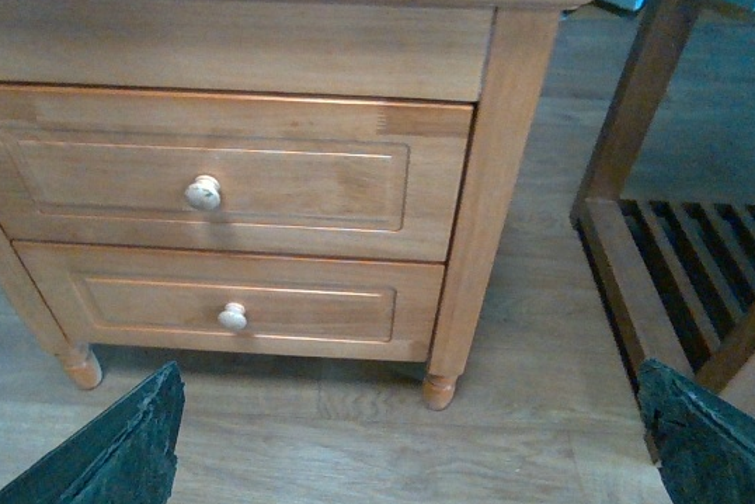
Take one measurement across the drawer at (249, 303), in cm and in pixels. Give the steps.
Real span ≈ 36.4 cm
Endpoints: (43, 292), (433, 313)
Span in pixels = √((433 - 43)² + (313 - 292)²) = 391 px
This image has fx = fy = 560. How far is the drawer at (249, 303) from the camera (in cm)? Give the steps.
Depth = focal length × real span / span in pixels = 560 × 36.4 / 391 = 52.1 cm
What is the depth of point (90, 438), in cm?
7.8
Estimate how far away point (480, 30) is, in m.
0.321
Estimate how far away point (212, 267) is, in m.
0.481
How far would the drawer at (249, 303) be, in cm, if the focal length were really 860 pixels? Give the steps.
Depth = focal length × real span / span in pixels = 860 × 36.4 / 391 = 80.1 cm
